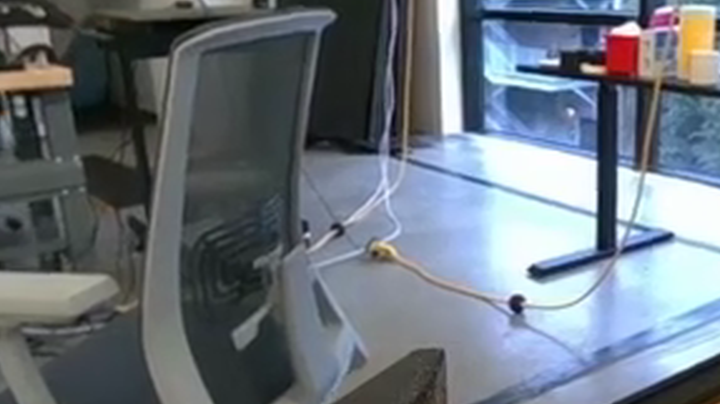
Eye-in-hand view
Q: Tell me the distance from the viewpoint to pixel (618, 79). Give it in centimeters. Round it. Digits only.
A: 252
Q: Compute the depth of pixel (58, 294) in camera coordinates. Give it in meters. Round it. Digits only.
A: 1.07
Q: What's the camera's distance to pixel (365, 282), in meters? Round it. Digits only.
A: 3.10
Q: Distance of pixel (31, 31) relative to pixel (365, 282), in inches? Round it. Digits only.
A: 56
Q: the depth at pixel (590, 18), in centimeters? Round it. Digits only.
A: 410
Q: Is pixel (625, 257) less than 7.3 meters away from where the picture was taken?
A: yes
